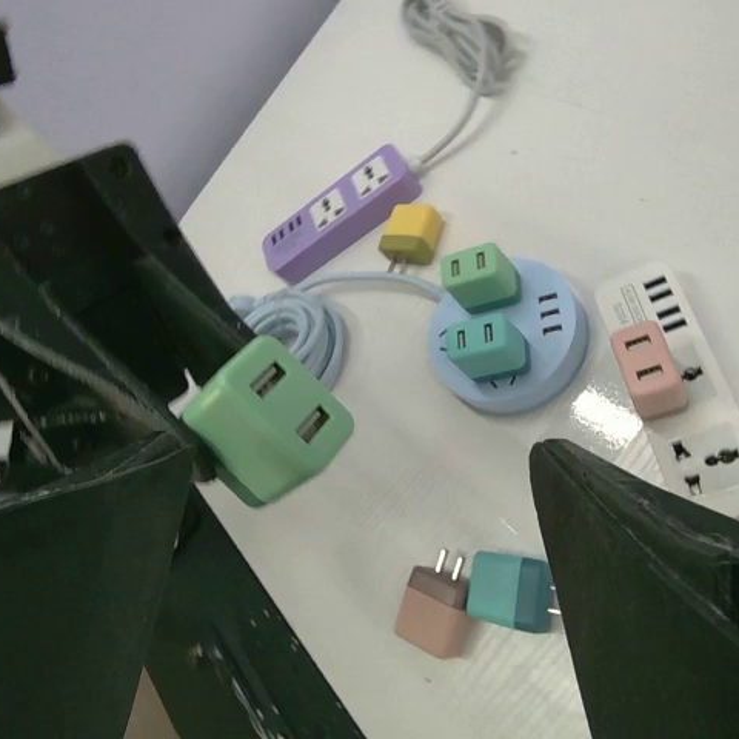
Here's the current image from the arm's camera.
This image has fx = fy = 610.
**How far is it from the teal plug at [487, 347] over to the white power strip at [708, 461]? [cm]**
13.3 centimeters.

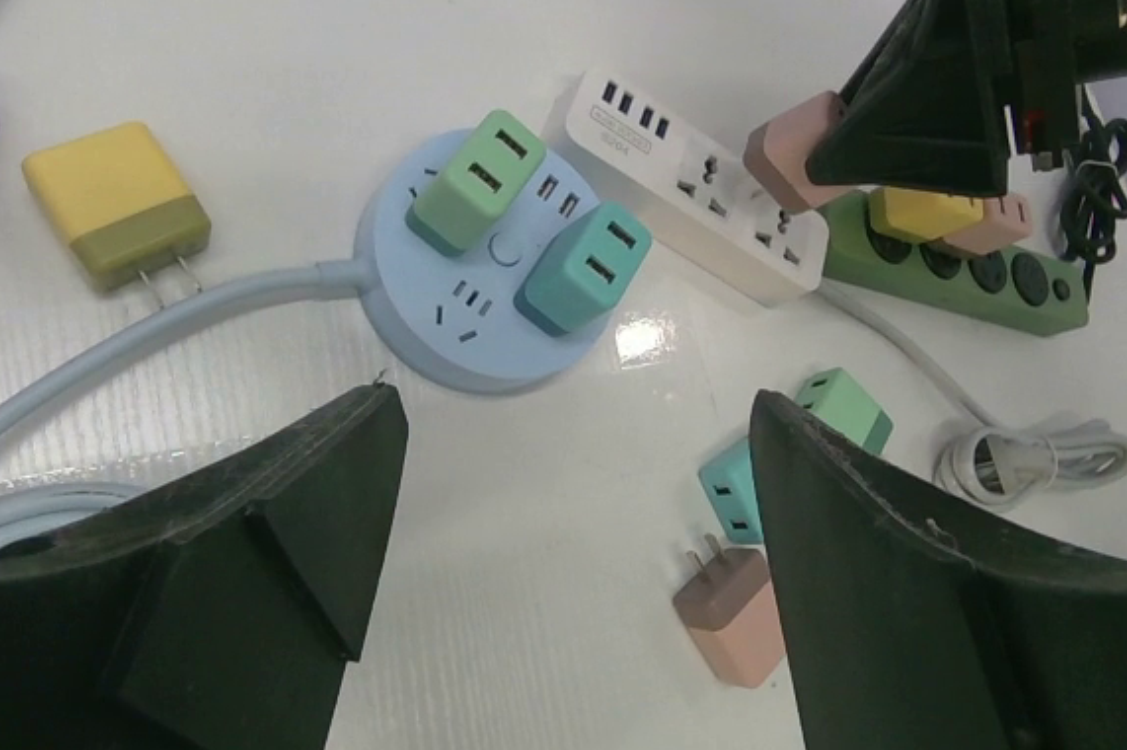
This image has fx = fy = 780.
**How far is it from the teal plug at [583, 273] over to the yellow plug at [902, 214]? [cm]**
22.0 centimeters.

